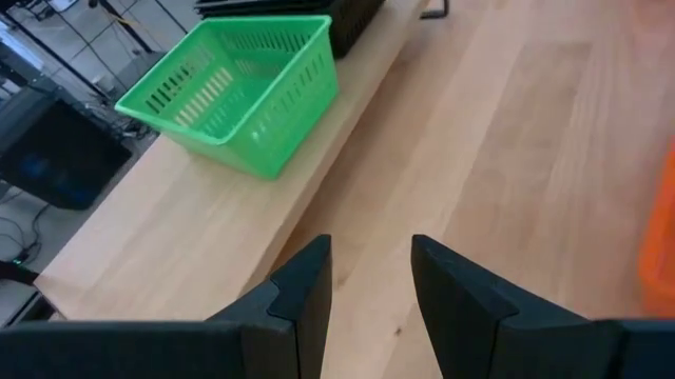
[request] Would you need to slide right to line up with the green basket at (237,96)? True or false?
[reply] False.
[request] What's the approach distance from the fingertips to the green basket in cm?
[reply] 23.8 centimeters.
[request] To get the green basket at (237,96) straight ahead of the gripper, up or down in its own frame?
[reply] Up.
